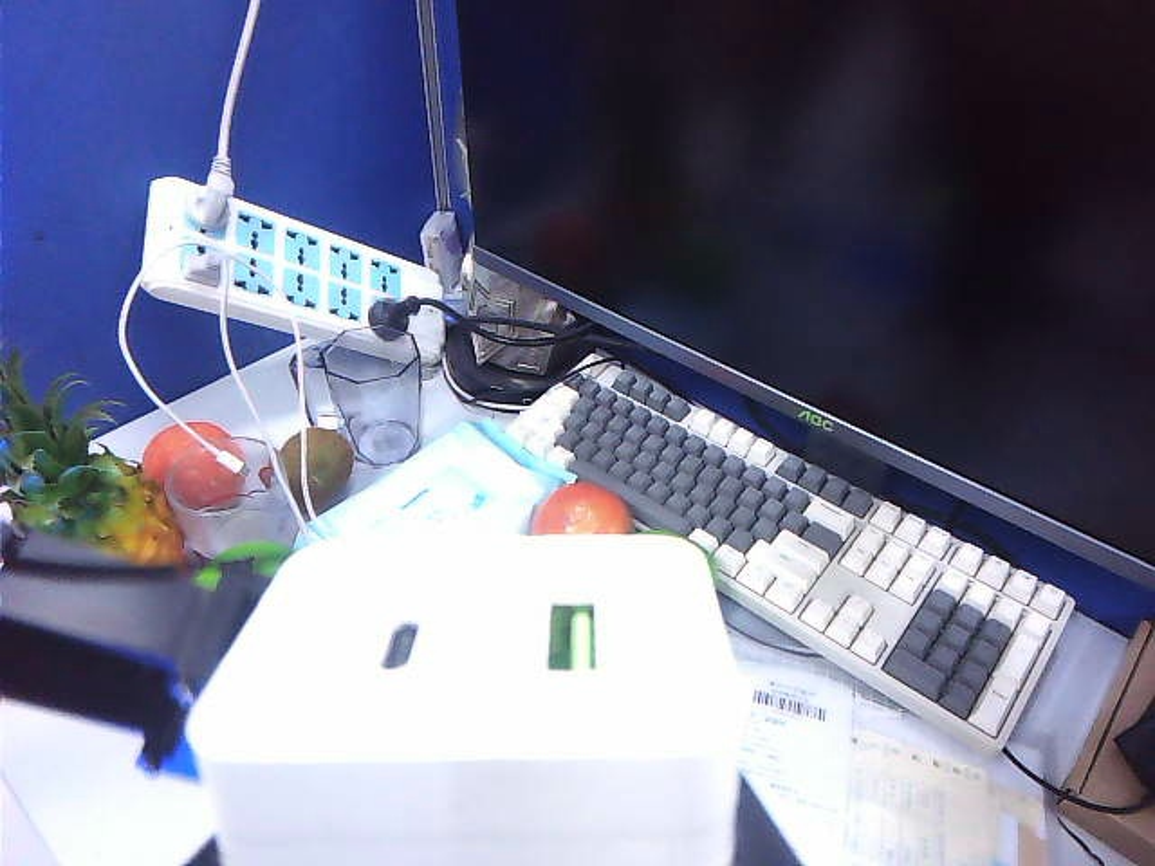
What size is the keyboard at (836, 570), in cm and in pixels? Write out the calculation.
True size ≈ 43.6 cm
Endpoints: (531, 406), (1037, 679)
Size in the image = √((1037 − 531)² + (679 − 406)²) = 575 px
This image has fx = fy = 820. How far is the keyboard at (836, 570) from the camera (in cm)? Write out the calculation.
Distance = focal length × true size / size in the image = 820 × 43.6 / 575 = 62.2 cm
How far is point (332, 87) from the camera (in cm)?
75.1
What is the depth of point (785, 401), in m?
0.533
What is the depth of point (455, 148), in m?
0.869
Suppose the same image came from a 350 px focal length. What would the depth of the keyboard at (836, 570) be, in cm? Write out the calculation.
Distance = focal length × true size / size in the image = 350 × 43.6 / 575 = 26.5 cm
